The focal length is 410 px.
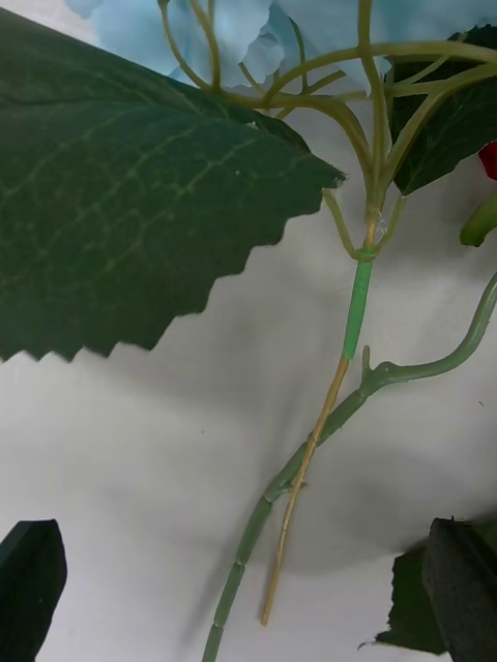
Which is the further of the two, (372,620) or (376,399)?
(372,620)

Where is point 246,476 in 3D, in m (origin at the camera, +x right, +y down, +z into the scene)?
(0.000, 0.059, 0.166)

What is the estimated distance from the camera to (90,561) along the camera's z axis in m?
0.17

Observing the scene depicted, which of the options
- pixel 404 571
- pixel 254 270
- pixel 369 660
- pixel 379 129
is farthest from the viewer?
pixel 369 660

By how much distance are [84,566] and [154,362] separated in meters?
0.10

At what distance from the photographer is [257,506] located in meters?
0.17

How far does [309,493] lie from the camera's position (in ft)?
0.55

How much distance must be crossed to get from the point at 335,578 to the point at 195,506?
73mm

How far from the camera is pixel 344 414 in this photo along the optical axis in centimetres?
15.9

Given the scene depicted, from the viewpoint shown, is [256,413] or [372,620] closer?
[256,413]

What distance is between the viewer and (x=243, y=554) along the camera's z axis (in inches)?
6.85

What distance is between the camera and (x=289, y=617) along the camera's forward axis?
18.5cm

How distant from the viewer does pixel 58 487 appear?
6.52 inches

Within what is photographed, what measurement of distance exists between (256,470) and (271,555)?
1.72 inches

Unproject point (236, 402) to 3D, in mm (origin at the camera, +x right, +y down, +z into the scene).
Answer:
(-4, 28, 158)

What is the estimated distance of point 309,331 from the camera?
0.495ft

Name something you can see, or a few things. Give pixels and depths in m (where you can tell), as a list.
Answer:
- rose stem (414, 371): 0.155 m
- broad serrated leaf (125, 196)
- yellow-green hydrangea stem (356, 305)

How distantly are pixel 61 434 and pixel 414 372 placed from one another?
5.51 inches
